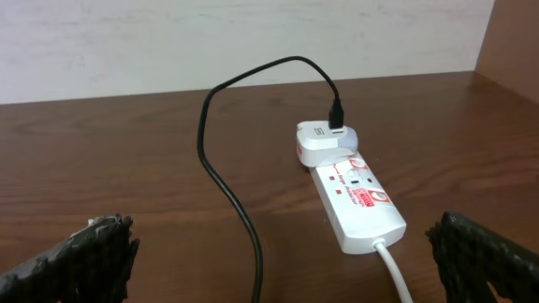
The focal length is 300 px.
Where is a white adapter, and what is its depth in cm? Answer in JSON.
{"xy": [327, 145], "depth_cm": 33.9}
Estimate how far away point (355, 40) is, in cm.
60.9
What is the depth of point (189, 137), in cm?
46.4
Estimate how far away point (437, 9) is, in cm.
60.2
